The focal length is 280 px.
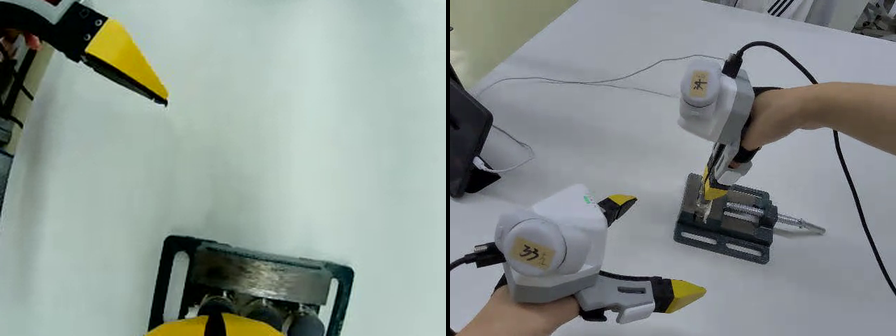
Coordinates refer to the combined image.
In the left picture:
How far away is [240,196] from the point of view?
0.638 feet

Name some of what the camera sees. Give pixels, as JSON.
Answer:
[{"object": "vise", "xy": [184, 270]}]

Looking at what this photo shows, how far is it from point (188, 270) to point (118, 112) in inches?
5.53

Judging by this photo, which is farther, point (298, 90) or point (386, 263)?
point (298, 90)

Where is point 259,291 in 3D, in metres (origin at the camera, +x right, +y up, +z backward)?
(0.020, -0.065, -0.136)

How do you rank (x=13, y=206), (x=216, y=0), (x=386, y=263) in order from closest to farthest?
1. (x=386, y=263)
2. (x=13, y=206)
3. (x=216, y=0)

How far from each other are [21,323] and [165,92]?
0.828ft

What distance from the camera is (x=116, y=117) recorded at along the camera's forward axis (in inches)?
8.63

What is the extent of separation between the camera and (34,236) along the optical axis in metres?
0.20

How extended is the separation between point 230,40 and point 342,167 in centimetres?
14.3

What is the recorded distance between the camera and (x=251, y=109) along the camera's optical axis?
0.21 meters

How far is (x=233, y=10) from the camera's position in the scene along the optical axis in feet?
0.78

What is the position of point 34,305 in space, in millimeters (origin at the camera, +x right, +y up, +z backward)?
(-171, -122, -184)

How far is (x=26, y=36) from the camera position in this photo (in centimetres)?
14.3

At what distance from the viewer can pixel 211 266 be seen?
0.468 feet

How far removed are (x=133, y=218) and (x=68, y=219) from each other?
6.2 cm

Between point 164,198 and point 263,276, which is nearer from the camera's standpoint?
point 263,276

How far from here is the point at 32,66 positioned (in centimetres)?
118.9
